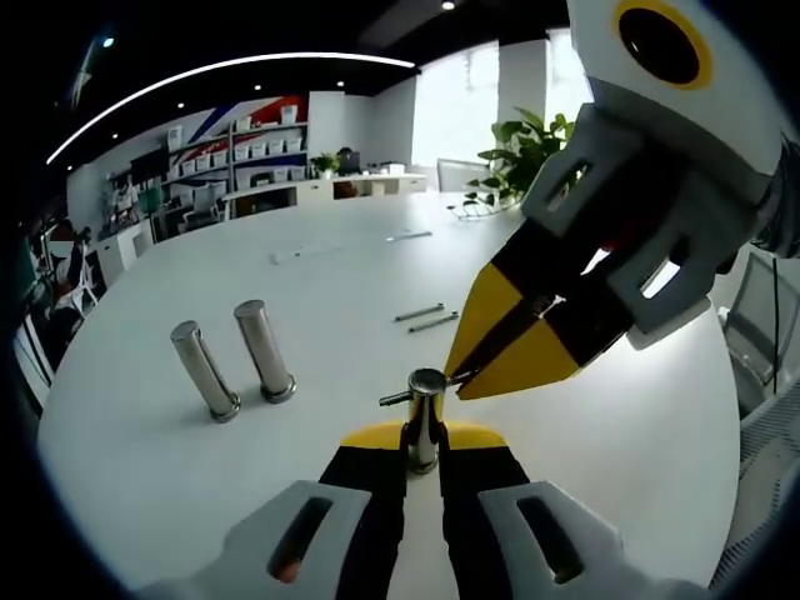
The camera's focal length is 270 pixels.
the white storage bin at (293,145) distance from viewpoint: 385.5 cm.
